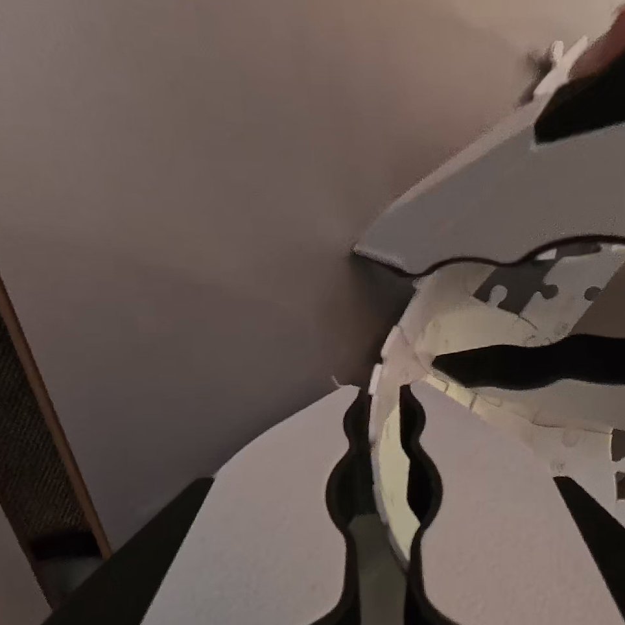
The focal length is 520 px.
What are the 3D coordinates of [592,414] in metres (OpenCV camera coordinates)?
(0.072, 0.026, 0.123)

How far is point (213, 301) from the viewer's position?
0.432 ft

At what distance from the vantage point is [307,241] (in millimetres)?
144

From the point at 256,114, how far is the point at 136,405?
7.2 centimetres

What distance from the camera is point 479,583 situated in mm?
65

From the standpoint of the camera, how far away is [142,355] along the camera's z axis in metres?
0.124

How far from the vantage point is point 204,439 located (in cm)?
13.2

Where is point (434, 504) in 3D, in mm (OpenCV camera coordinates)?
(21, 33, 82)

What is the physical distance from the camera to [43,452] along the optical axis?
0.395 feet

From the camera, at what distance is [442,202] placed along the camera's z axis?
11.3 centimetres

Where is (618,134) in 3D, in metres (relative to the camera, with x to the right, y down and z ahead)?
(0.047, -0.026, 0.082)

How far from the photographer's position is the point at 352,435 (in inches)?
4.12

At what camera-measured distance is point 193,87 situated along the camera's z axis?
5.03 inches
